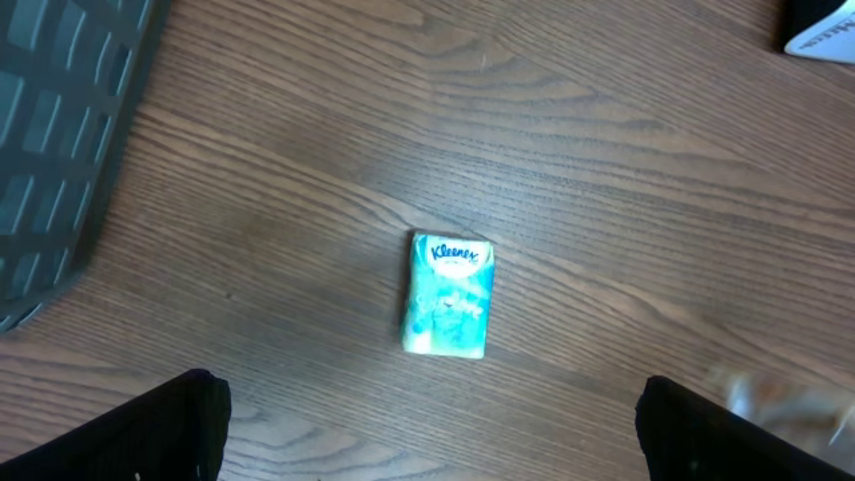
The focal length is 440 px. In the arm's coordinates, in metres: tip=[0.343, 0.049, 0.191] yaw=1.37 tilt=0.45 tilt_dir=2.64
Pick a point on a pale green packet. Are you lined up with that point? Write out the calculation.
Pale green packet: at (446, 314)
Spot straight below the gripper: (386, 283)
Gap right in the picture ≈ 0.037 m
Gap up in the picture ≈ -0.016 m
Picture right, in the arm's axes = (cos(yaw), sin(yaw)) = (cos(1.37), sin(1.37)) = (0.199, 0.980)
Picture up, in the arm's axes = (-sin(yaw), cos(yaw)) = (-0.980, 0.199)
Move = gap right × picture right + gap up × picture up = 0.037 × (0.199, 0.980) + (-0.016) × (-0.980, 0.199) = (0.023, 0.033) m
Goal = tip + move = (0.343, 0.049) + (0.023, 0.033) = (0.366, 0.082) m
Length of the move = √(0.023² + 0.033²) = 0.040 m
Lined up (within 0.02 m)? 0.040 ≥ 0.02, so no
